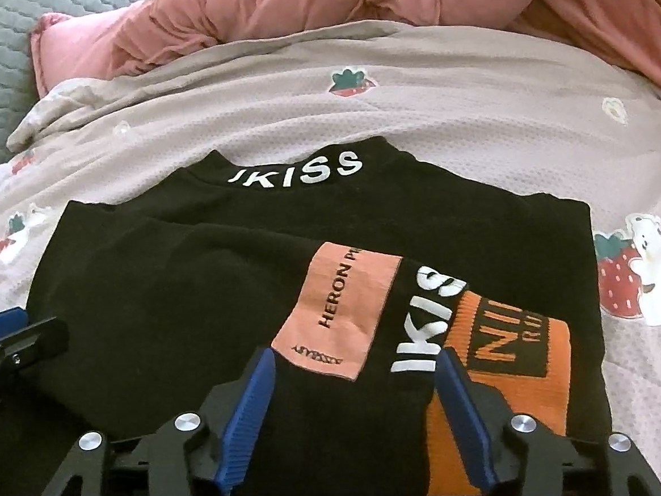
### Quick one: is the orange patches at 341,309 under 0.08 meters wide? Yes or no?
yes

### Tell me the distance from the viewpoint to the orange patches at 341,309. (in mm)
approximately 157 millimeters

